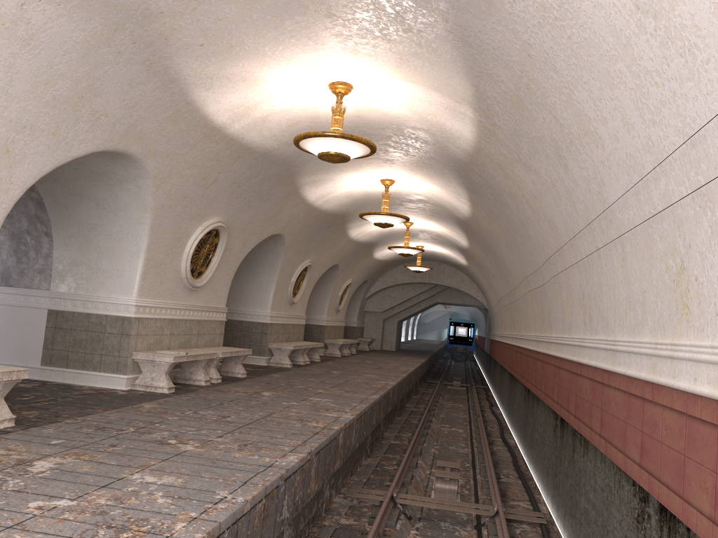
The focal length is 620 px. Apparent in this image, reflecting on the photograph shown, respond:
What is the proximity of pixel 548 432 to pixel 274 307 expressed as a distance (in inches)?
299

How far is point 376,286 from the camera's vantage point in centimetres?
2667

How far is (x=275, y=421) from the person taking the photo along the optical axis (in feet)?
22.7

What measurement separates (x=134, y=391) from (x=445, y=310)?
5575cm

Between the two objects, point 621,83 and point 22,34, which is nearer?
point 621,83

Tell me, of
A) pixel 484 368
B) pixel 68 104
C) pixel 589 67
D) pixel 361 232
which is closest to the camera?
pixel 589 67

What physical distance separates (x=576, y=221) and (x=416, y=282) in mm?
20820

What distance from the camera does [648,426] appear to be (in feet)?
12.9

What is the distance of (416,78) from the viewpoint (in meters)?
6.74

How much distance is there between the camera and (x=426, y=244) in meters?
21.0

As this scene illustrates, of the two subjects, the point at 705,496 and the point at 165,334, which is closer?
the point at 705,496

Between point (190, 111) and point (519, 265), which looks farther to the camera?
point (519, 265)

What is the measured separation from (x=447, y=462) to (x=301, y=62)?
6122 millimetres

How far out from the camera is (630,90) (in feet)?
11.3

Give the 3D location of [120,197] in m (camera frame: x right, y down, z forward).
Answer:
(-3.11, -0.94, 8.09)

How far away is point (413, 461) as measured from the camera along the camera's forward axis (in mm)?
9836

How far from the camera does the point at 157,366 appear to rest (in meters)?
8.41

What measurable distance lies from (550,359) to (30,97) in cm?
678

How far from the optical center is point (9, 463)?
4.28 m

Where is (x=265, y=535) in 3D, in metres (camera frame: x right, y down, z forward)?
(-0.66, 1.87, 4.35)

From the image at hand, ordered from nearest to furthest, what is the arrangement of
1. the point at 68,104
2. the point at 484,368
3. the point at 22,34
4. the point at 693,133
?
the point at 693,133
the point at 22,34
the point at 68,104
the point at 484,368

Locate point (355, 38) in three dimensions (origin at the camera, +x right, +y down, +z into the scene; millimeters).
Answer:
(-39, -2305, 6224)

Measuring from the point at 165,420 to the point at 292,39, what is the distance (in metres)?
4.12
